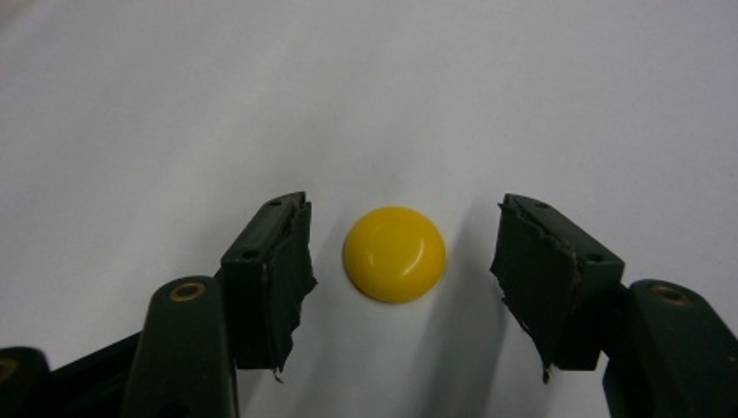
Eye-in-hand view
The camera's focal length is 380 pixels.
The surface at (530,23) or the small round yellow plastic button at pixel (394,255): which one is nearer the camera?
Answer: The small round yellow plastic button at pixel (394,255)
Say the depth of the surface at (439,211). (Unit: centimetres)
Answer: 12.0 cm
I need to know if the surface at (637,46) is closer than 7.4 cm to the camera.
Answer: No
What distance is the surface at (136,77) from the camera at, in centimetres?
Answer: 14.3 cm
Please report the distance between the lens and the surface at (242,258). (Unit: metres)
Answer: 0.066 m
